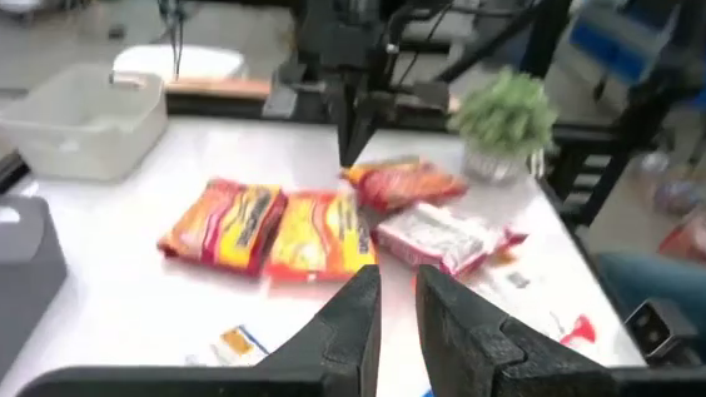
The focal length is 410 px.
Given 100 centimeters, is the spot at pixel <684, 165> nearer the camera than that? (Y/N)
N.
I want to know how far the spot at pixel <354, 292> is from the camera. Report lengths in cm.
It's roughly 8.3 centimeters from the lens.
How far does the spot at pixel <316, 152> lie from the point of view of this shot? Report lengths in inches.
Estimated at 25.0 inches.
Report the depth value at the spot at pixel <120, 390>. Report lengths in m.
It's about 0.035 meters away.
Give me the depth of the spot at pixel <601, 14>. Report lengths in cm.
About 264.2 centimeters from the camera.
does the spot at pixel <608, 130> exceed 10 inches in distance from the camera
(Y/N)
Y.
